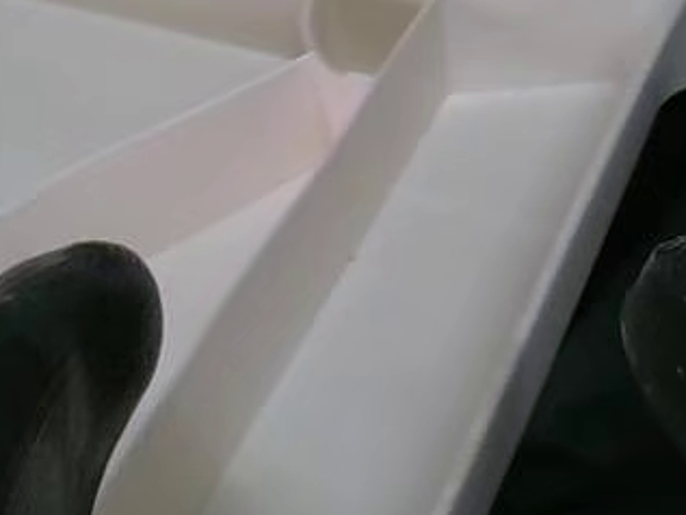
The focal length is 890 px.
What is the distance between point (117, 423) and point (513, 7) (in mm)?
136

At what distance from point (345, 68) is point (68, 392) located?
14.8 cm

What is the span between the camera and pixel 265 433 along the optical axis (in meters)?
0.157

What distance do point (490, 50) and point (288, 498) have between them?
10.7 cm

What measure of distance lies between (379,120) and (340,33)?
37 millimetres

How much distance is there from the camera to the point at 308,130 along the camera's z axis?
20.0 cm

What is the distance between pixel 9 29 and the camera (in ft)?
0.827

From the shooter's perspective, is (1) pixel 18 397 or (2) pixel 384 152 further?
(2) pixel 384 152

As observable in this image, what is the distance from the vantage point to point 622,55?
0.189 metres

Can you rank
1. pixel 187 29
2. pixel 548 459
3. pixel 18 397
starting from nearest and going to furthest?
pixel 18 397
pixel 548 459
pixel 187 29

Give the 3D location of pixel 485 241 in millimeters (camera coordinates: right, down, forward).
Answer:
(27, -3, 173)

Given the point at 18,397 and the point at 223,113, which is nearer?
the point at 18,397

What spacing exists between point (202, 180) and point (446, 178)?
5.3cm

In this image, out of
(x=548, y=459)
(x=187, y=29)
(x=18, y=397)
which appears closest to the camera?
(x=18, y=397)

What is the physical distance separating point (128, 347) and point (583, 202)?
98mm

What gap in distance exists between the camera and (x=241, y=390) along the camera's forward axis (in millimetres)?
158

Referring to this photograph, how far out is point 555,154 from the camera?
18.3 centimetres

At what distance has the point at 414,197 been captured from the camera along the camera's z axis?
18.4cm

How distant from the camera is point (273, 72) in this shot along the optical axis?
197 millimetres

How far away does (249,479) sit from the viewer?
0.151 m

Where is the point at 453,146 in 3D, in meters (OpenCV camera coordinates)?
(0.023, -0.024, 0.191)

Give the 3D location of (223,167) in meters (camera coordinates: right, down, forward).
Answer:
(-0.027, -0.020, 0.195)

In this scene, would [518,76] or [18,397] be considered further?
[518,76]
